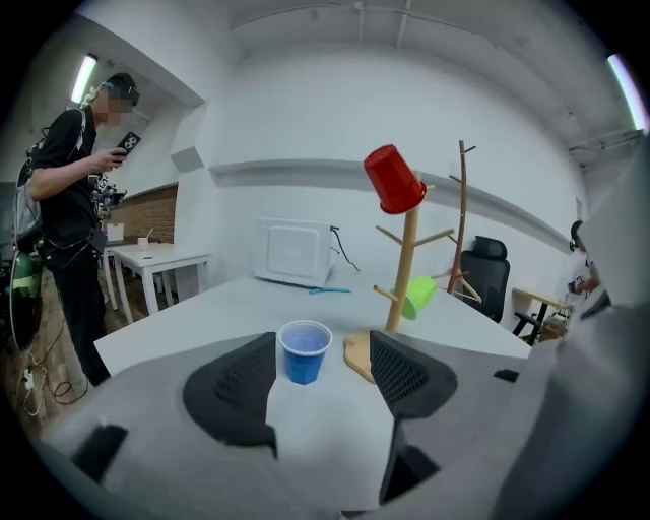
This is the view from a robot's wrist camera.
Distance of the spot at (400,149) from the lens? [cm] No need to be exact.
86 cm
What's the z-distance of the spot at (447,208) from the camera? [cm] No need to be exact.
99 cm
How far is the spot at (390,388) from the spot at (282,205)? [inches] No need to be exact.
49 in
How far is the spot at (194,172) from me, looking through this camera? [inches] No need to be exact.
41 in
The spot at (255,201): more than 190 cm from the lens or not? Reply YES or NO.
NO
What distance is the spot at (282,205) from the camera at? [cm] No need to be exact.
115 cm
